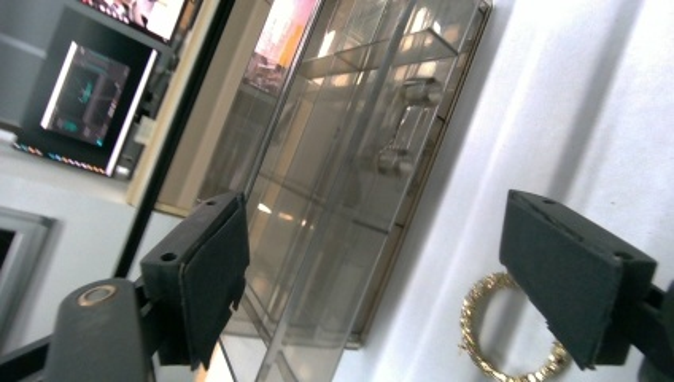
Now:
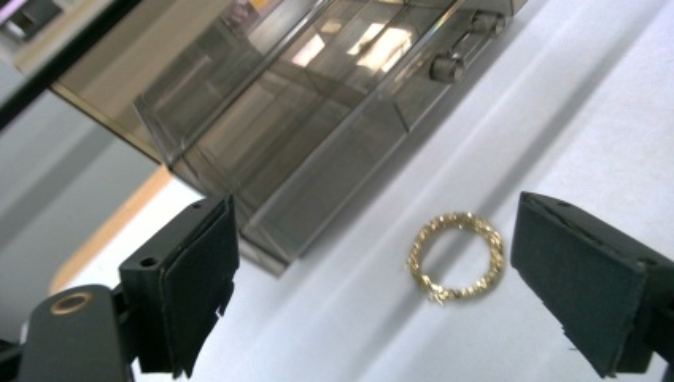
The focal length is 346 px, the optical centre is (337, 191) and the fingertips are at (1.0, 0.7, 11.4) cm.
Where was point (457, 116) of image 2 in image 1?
[469, 146]
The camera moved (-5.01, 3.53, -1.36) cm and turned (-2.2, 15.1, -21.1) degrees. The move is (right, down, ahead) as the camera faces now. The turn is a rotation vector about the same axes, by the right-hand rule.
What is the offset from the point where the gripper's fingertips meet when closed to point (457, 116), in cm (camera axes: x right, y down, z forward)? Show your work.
Same point in image 1: (469, 146)
Lens distortion: small
With the camera's turn undone = (469, 146) rotated by (2.2, -15.1, 21.1) degrees = (383, 168)
Parallax in x = 383 - 457 = -74 px
Pixels from centre = 383 - 337 = 46 px
Depth = (focal length × move right - pixels from centre × move ahead) / parallax = (346 × (-5.01) - 46 × (-1.36)) / (-74) = (-1733.46 - (-62.56)) / (-74) = -1670.9 / (-74) = 22.6 cm
Right of the camera = (x - centre x) × depth / focal length = (457 - 337) × 22.6 / 346 = 7.8 cm
Down from the camera = (y - centre y) × depth / focal length = (116 - 191) × 22.6 / 346 = -4.9 cm
From the fingertips = (right, down, depth) - fingertips = (7.8, -4.9, 22.6) - (1.0, 0.7, 11.4) = (6.8, -5.6, 11.2) cm
If I closed now, would that point be between the fingertips? no
